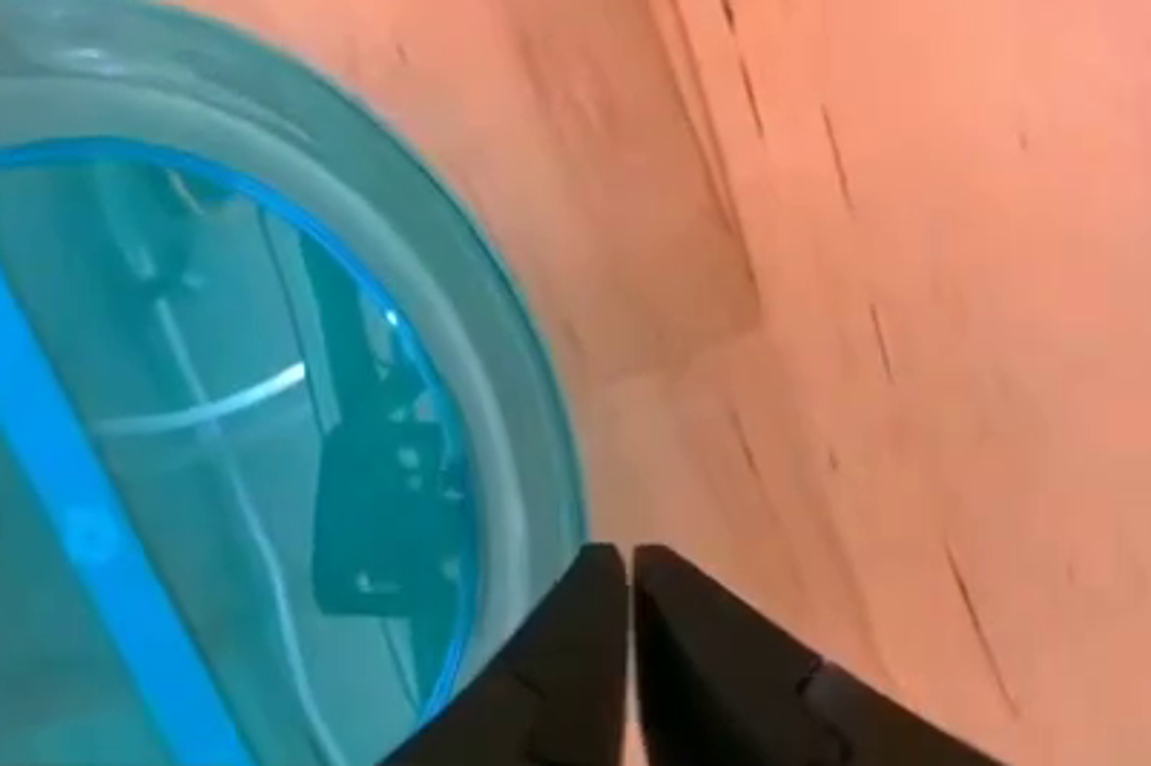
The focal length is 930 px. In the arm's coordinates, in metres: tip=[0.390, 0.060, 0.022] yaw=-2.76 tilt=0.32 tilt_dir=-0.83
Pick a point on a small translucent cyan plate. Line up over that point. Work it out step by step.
Small translucent cyan plate: pixel (73, 443)
Where the gripper would land: (644, 530)
Offset right in the image ≈ -0.088 m
Offset up in the image ≈ 0.013 m
Image right, in the arm's axes = (cos(yaw), sin(yaw)) = (cos(-2.76), sin(-2.76)) = (-0.928, -0.372)
Image up, in the arm's axes = (-sin(yaw), cos(yaw)) = (0.372, -0.928)
Move = offset right × image right + offset up × image up = -0.088 × (-0.928, -0.372) + 0.013 × (0.372, -0.928) = (0.086, 0.021) m
Target = tip + move = (0.390, 0.060) + (0.086, 0.021) = (0.476, 0.081) m
Length of the move = √(0.086² + 0.021²) = 0.089 m
Lined up to begin with (within 0.02 m)? 0.089 ≥ 0.02, so no
